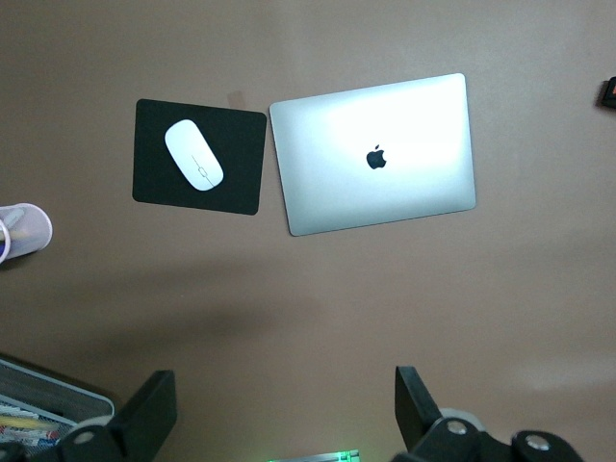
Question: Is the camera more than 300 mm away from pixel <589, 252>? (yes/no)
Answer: yes

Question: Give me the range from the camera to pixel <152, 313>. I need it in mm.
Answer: I'd say 636 mm.

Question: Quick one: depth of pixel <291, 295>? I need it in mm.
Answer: Estimated at 630 mm.

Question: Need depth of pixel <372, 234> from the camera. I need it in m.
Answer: 0.611 m, roughly.

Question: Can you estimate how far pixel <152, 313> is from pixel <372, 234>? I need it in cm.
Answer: 39.7 cm

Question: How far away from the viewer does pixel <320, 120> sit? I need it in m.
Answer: I'd say 0.578 m.

